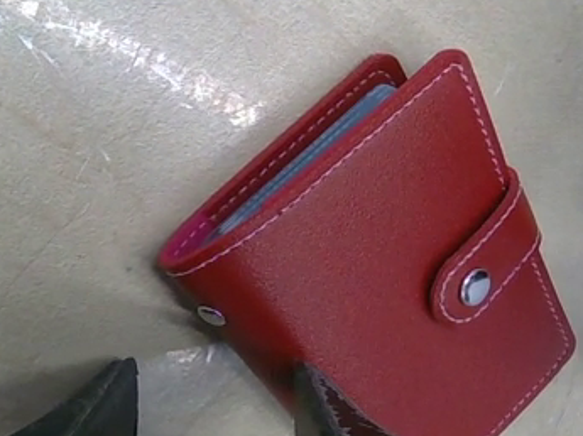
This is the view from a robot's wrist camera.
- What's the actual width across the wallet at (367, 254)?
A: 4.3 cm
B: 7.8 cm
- B: 7.8 cm
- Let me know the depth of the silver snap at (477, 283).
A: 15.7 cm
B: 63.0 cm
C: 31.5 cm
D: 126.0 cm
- A: 15.7 cm
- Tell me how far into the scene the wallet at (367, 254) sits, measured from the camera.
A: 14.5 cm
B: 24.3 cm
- A: 14.5 cm
